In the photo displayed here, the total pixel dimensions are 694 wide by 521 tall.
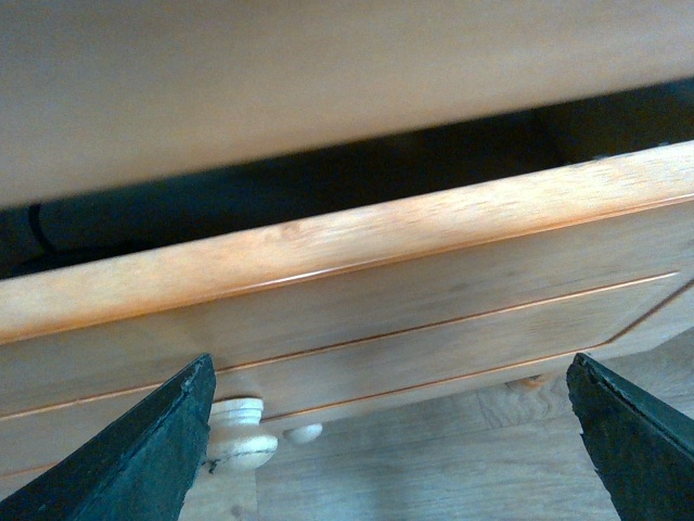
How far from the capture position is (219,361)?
0.330ft

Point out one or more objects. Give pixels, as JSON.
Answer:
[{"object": "knob", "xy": [240, 433]}]

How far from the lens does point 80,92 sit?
0.066m

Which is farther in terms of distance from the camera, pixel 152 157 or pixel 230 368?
pixel 230 368

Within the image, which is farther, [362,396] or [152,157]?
[362,396]

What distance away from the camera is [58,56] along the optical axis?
60 mm

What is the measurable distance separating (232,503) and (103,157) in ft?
1.436

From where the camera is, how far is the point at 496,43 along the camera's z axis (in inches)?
2.84

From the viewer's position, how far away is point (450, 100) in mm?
80

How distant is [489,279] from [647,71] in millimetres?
51

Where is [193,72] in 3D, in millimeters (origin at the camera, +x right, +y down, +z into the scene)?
(-24, -30, 66)

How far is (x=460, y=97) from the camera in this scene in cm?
8.0

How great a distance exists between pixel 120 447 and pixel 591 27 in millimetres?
106

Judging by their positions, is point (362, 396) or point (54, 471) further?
point (362, 396)

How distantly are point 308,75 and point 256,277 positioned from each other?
0.035 metres

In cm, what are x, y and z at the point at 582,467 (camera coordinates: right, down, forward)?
(22.9, 19.7, 41.7)

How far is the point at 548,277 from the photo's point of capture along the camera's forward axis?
93 millimetres

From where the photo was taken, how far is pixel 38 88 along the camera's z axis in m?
0.064
